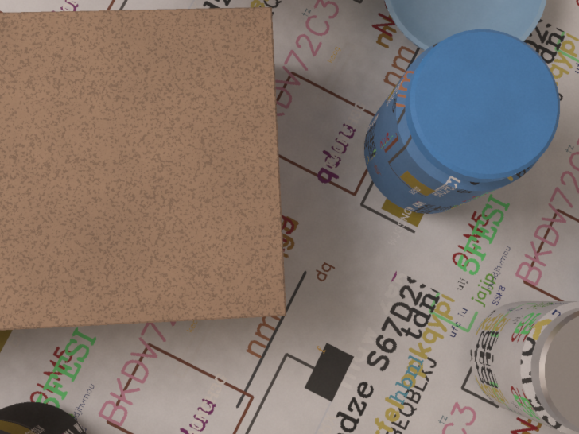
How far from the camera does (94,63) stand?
39.8 cm

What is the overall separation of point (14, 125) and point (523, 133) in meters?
0.246

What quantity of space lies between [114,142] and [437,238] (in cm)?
21.4

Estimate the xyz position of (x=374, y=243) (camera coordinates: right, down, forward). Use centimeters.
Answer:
(5.3, 1.7, 49.7)

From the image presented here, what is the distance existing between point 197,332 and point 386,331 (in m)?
0.116

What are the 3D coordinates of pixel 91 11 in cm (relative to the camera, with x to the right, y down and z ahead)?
(-9.9, -10.3, 40.1)

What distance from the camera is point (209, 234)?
0.392 m

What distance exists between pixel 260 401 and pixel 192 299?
12.1 centimetres

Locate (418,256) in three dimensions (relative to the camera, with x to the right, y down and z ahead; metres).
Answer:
(0.081, 0.025, 0.498)

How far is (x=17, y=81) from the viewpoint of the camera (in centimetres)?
39.5

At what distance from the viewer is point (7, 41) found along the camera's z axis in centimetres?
39.7

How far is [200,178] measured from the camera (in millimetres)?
395

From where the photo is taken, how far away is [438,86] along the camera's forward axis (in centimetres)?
37.7

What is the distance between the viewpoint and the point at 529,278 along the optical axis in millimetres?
501

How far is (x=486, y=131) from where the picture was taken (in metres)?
0.376

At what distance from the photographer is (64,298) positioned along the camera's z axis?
385 mm

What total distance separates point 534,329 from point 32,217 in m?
0.254
